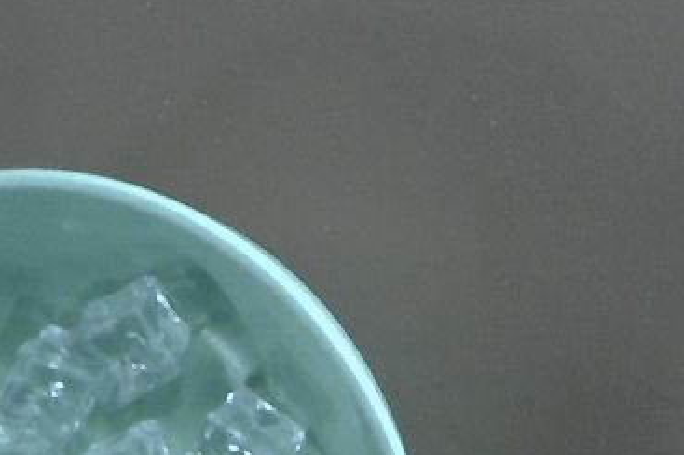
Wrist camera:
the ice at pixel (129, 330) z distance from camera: 0.190 meters
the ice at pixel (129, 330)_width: 0.021 meters
